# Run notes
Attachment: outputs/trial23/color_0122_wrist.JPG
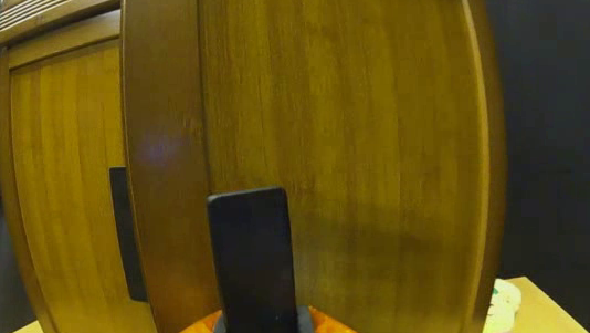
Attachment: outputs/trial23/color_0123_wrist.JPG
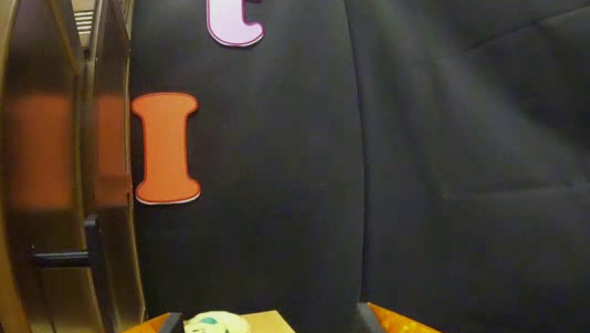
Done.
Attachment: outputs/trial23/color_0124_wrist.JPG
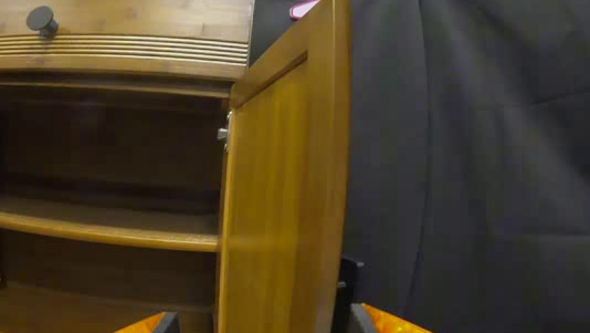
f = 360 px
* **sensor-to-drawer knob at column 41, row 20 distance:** 32 cm
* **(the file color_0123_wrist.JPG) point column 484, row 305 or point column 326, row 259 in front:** Point column 484, row 305
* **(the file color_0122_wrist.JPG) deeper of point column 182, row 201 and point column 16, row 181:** Point column 16, row 181
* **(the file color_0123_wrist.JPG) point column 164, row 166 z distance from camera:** 86 cm
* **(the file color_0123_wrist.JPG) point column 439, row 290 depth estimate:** 78 cm
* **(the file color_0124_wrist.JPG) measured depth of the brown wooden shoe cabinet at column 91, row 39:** 38 cm
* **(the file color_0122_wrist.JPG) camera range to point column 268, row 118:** 16 cm
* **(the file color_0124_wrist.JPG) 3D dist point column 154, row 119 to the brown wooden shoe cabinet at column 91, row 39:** 34 cm
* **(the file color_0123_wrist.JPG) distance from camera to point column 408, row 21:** 88 cm
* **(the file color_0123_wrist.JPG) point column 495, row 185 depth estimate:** 69 cm
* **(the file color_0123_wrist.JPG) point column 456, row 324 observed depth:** 72 cm
